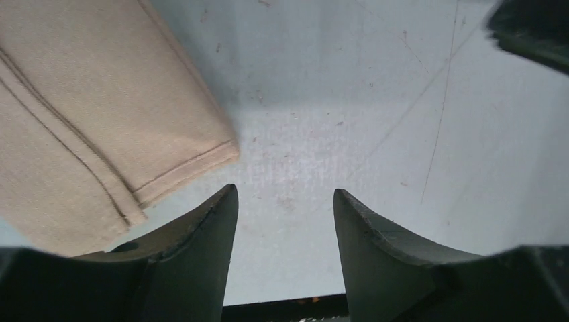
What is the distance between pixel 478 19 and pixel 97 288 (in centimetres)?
23.5

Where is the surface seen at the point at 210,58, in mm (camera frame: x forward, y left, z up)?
(177, 47, 64)

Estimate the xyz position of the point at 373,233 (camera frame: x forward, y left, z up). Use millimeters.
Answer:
(88, -27, -22)

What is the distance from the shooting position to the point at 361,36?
18.0 centimetres

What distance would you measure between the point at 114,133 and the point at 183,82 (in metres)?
0.059

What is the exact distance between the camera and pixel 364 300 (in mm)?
92

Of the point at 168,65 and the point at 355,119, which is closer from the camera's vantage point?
the point at 168,65

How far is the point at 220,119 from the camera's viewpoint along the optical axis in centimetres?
19.3

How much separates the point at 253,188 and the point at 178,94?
0.276 feet

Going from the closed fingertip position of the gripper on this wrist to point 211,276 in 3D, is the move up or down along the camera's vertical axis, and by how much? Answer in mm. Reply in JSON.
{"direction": "down", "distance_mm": 24}

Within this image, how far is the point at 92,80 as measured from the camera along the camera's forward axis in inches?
6.88

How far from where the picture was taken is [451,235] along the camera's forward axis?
257mm

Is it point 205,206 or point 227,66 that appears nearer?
point 205,206

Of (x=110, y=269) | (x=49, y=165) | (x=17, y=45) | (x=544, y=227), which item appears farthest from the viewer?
(x=544, y=227)

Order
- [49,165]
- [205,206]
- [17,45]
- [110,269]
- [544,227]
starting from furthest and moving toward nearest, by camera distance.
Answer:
[544,227], [49,165], [17,45], [205,206], [110,269]

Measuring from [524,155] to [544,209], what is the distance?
0.221ft

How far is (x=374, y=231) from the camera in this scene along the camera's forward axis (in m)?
0.090

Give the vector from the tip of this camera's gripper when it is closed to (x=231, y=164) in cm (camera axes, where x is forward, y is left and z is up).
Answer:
(5.8, 3.7, 1.7)

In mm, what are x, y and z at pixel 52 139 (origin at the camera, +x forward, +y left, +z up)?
(184, 151, 15)

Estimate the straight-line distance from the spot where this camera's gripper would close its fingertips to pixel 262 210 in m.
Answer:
0.081

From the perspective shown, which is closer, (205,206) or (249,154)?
(205,206)

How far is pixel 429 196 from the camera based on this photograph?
0.777 ft

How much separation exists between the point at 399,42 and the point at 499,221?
0.189 meters

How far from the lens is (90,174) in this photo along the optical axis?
197 mm

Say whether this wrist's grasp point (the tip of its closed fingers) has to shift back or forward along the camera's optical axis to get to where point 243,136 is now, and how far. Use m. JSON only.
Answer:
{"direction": "forward", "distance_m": 0.050}

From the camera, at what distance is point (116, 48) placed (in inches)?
6.65

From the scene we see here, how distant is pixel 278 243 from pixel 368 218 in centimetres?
15.1
